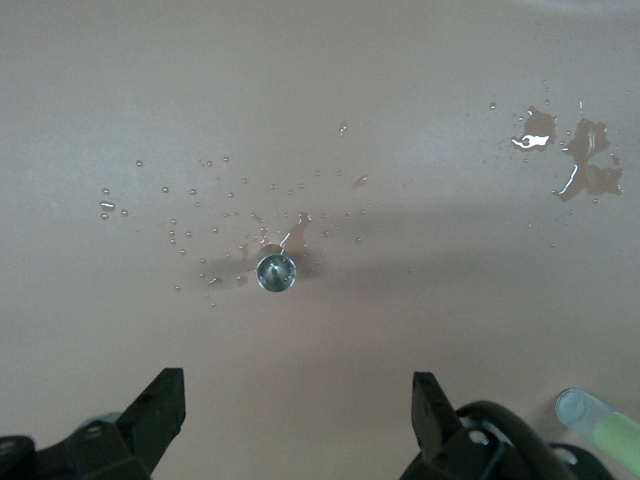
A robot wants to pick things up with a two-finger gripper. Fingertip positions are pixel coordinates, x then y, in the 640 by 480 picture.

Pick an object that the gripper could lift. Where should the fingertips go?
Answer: [[258, 293], [303, 262]]

